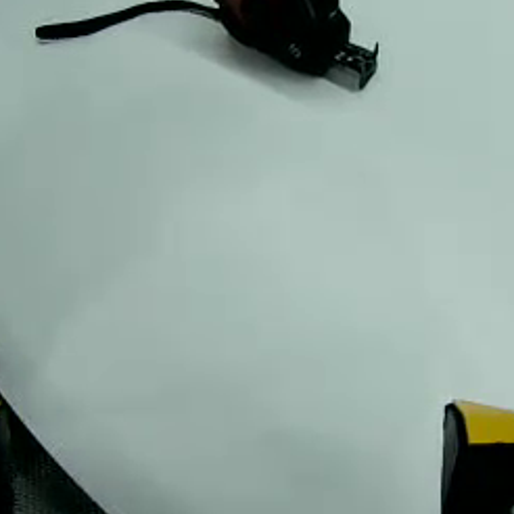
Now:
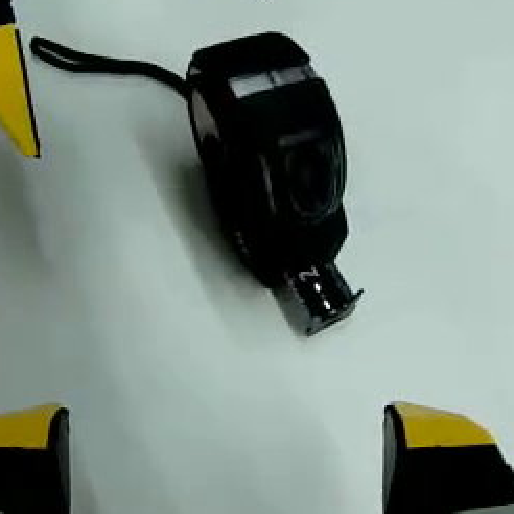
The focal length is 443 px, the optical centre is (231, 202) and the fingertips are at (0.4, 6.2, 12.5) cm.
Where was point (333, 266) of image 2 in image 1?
[350, 45]
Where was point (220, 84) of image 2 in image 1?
out of view
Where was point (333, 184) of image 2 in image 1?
out of view
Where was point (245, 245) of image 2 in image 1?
[299, 50]
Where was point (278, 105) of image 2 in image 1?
out of view
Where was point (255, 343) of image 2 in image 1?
[330, 107]
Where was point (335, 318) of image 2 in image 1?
[368, 71]
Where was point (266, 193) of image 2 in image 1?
[307, 8]
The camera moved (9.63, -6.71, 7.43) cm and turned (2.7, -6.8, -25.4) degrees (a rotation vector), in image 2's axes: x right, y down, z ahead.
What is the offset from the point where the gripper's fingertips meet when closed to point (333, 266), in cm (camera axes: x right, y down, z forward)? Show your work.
Match in image 1: (350, 45)
Lens distortion: too large to triangulate
Estimated depth ≈ 18.3 cm
Right of the camera = (x − centre x) × depth ÷ focal length = (333 − 231) × 18.3 ÷ 443 = 4.2 cm
Down from the camera = (y − centre y) × depth ÷ focal length = (266 − 202) × 18.3 ÷ 443 = 2.6 cm
Offset = (right, down, depth) − fingertips = (4.2, 2.6, 18.3) − (0.4, 6.2, 12.5) = (3.8, -3.6, 5.8) cm
Would the fingertips close on that exact spot? no
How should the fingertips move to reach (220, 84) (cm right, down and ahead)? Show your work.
Match in image 1: out of view, so can't triangulate
Estimated depth ≈ 15.9 cm
Right of the camera = (x − centre x) × depth ÷ focal length = (220 − 231) × 15.9 ÷ 443 = -0.4 cm
Down from the camera = (y − centre y) × depth ÷ focal length = (84 − 202) × 15.9 ÷ 443 = -4.2 cm
Offset = (right, down, depth) − fingertips = (-0.4, -4.2, 15.9) − (0.4, 6.2, 12.5) = (-0.8, -10.4, 3.4) cm
Would the fingertips close on that exact spot? no
